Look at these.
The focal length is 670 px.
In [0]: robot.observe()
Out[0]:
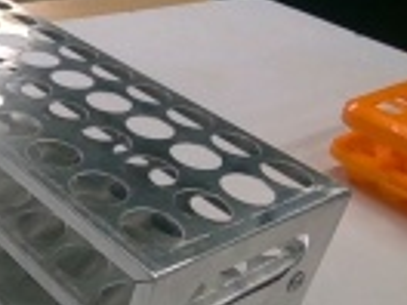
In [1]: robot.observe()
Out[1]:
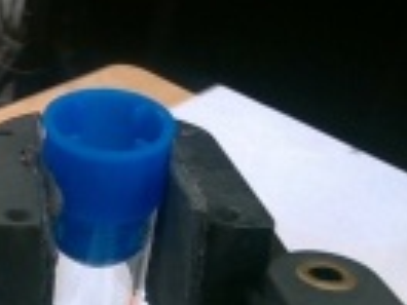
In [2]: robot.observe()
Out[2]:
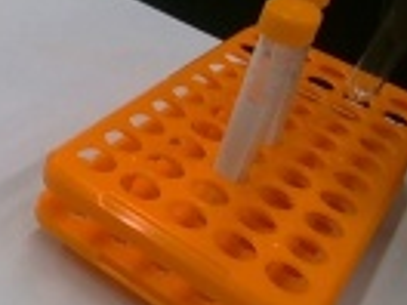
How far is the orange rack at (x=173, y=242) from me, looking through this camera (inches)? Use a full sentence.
The orange rack at (x=173, y=242) appears at a camera distance of 10.4 inches.
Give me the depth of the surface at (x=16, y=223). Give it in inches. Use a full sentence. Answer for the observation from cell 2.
The picture puts the surface at (x=16, y=223) at a depth of 12.1 inches.
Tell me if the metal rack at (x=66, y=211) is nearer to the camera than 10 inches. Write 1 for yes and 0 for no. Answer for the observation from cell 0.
1
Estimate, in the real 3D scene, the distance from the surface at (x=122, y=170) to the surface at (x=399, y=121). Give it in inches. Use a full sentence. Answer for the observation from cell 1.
The real-world distance between the surface at (x=122, y=170) and the surface at (x=399, y=121) is approximately 45.5 inches.
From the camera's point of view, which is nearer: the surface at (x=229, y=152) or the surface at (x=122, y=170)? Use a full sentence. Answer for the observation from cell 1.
Of the surface at (x=229, y=152) and the surface at (x=122, y=170), nearest the camera position is the surface at (x=122, y=170).
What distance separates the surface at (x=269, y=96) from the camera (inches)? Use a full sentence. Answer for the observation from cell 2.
The camera depth at the surface at (x=269, y=96) is 11.1 inches.
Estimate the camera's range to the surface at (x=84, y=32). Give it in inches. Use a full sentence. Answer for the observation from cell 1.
Relative to the camera, the surface at (x=84, y=32) sits at a depth of 58.9 inches.
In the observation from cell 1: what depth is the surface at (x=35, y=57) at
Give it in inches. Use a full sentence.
The camera is separated from the surface at (x=35, y=57) by 58.5 inches.
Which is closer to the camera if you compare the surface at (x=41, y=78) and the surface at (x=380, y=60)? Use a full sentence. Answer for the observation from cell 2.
Comparing the surface at (x=41, y=78) and the surface at (x=380, y=60), the smaller distance from the camera belongs to the surface at (x=380, y=60).
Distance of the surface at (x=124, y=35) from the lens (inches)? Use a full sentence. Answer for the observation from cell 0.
From the look of it, the surface at (x=124, y=35) is 22.7 inches from the camera.
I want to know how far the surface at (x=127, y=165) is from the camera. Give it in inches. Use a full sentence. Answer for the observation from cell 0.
The range from the camera to the surface at (x=127, y=165) is 9.1 inches.
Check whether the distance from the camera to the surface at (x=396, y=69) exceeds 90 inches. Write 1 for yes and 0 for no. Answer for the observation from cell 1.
0
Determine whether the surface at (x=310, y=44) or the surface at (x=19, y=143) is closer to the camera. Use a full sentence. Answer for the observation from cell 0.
Between the surface at (x=310, y=44) and the surface at (x=19, y=143), the lens is nearest to the surface at (x=19, y=143).
